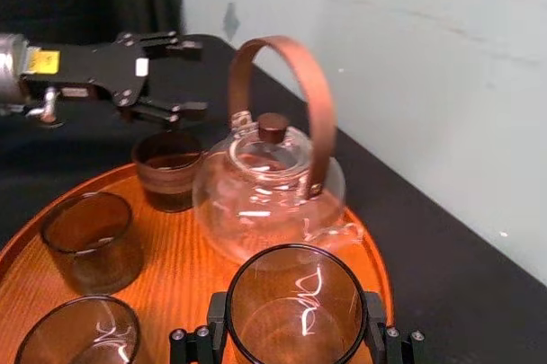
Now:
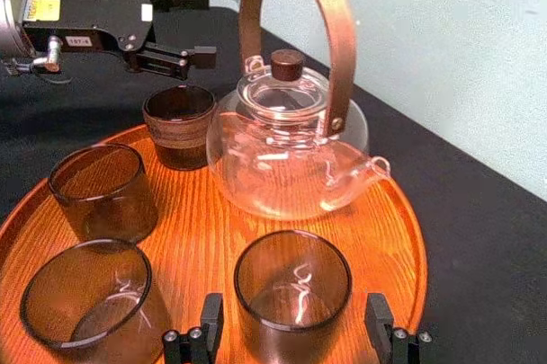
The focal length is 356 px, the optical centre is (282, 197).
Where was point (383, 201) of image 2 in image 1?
[356, 250]
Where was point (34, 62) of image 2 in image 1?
[30, 112]
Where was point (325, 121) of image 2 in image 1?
[305, 185]
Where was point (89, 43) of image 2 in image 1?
[85, 94]
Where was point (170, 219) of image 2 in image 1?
[155, 263]
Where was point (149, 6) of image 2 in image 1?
[144, 60]
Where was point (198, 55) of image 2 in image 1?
[188, 110]
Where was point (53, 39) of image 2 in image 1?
[50, 90]
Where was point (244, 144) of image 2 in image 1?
[228, 198]
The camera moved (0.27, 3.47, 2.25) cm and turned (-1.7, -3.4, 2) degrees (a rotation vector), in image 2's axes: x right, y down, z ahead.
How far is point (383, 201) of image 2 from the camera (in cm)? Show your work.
Same point in image 1: (356, 250)
Lens distortion: small
Without the rotation = (356, 250) rotated by (1.7, 3.4, -2) degrees = (380, 237)
Shift in y = 237 - 201 = 36 px
Pixels from centre = 237 - 197 = 40 px
Depth = (focal length · move down - pixels from centre · move ahead) / shift = (356 · 3.47 - 40 · 2.25) / 36 = (1235.32 - 90) / 36 = 1145.32 / 36 = 31.8 cm
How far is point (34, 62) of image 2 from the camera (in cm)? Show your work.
Same point in image 1: (30, 112)
Lens distortion: small
Without the rotation = (30, 112) rotated by (1.7, 3.4, -2) degrees = (56, 113)
Shift in y = 113 - 62 = 51 px
Pixels from centre = 113 - 197 = -84 px
Depth = (focal length · move down - pixels from centre · move ahead) / shift = (356 · 3.47 - (-84) · 2.25) / 51 = (1235.32 - (-189)) / 51 = 1424.32 / 51 = 27.9 cm
